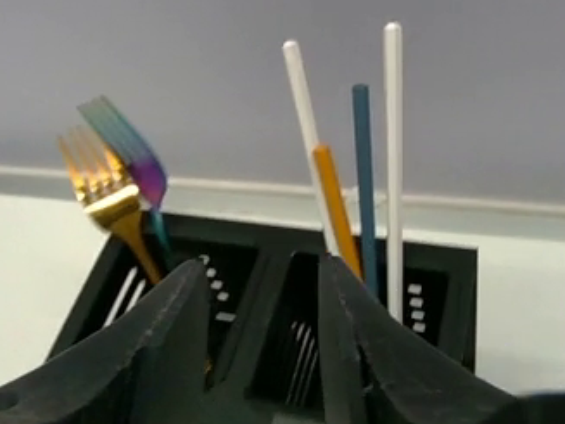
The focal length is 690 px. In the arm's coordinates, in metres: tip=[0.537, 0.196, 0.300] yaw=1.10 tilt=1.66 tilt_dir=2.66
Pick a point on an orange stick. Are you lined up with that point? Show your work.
Orange stick: pixel (330, 206)
Where the gripper would land if lowered straight down: below the image
Gap right in the image ≈ 0.003 m
Gap up in the image ≈ 0.118 m
Image right, in the arm's axes = (cos(yaw), sin(yaw)) = (cos(1.10), sin(1.10)) = (0.454, 0.891)
Image up, in the arm's axes = (-sin(yaw), cos(yaw)) = (-0.891, 0.454)
Move = gap right × image right + gap up × image up = 0.003 × (0.454, 0.891) + 0.118 × (-0.891, 0.454) = (-0.104, 0.056) m
Target = tip + move = (0.537, 0.196) + (-0.104, 0.056) = (0.433, 0.252) m
Length of the move = √((-0.104)² + 0.056²) = 0.118 m
Lined up (within 0.02 m)? 0.118 ≥ 0.02, so no
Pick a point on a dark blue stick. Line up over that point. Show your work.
Dark blue stick: pixel (361, 172)
Where the gripper would land if lowered straight down: below the image
Gap right in the image ≈ 0.018 m
Gap up in the image ≈ 0.129 m
Image right, in the arm's axes = (cos(yaw), sin(yaw)) = (cos(1.10), sin(1.10)) = (0.454, 0.891)
Image up, in the arm's axes = (-sin(yaw), cos(yaw)) = (-0.891, 0.454)
Move = gap right × image right + gap up × image up = 0.018 × (0.454, 0.891) + 0.129 × (-0.891, 0.454) = (-0.107, 0.075) m
Target = tip + move = (0.537, 0.196) + (-0.107, 0.075) = (0.430, 0.271) m
Length of the move = √((-0.107)² + 0.075²) = 0.131 m
Lined up already (within 0.02 m)? 0.131 ≥ 0.02, so no
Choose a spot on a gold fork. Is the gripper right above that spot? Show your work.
Gold fork: pixel (114, 201)
Where the gripper would land if lowered straight down: below the image
Gap right in the image ≈ -0.107 m
Gap up in the image ≈ 0.147 m
Image right, in the arm's axes = (cos(yaw), sin(yaw)) = (cos(1.10), sin(1.10)) = (0.454, 0.891)
Image up, in the arm's axes = (-sin(yaw), cos(yaw)) = (-0.891, 0.454)
Move = gap right × image right + gap up × image up = -0.107 × (0.454, 0.891) + 0.147 × (-0.891, 0.454) = (-0.180, -0.029) m
Target = tip + move = (0.537, 0.196) + (-0.180, -0.029) = (0.357, 0.167) m
Length of the move = √((-0.180)² + (-0.029)²) = 0.182 m
Lined up (within 0.02 m)? 0.182 ≥ 0.02, so no
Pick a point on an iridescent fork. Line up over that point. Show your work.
Iridescent fork: pixel (128, 144)
Where the gripper would land if lowered straight down: below the image
Gap right in the image ≈ -0.094 m
Gap up in the image ≈ 0.162 m
Image right, in the arm's axes = (cos(yaw), sin(yaw)) = (cos(1.10), sin(1.10)) = (0.454, 0.891)
Image up, in the arm's axes = (-sin(yaw), cos(yaw)) = (-0.891, 0.454)
Move = gap right × image right + gap up × image up = -0.094 × (0.454, 0.891) + 0.162 × (-0.891, 0.454) = (-0.187, -0.010) m
Target = tip + move = (0.537, 0.196) + (-0.187, -0.010) = (0.350, 0.186) m
Length of the move = √((-0.187)² + (-0.010)²) = 0.187 m
Lined up already (within 0.02 m)? 0.187 ≥ 0.02, so no
